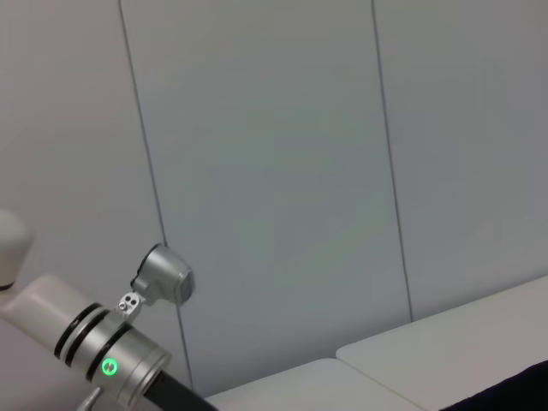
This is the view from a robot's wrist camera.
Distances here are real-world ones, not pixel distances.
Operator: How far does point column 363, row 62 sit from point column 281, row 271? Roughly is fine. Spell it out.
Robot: thirty-seven centimetres
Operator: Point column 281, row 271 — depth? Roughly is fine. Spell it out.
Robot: eighty-three centimetres
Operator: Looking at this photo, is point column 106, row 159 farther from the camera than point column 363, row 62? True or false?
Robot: false
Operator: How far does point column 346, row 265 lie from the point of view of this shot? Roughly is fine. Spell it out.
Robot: eighty-seven centimetres
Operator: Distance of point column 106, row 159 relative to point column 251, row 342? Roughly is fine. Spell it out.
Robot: thirty-six centimetres
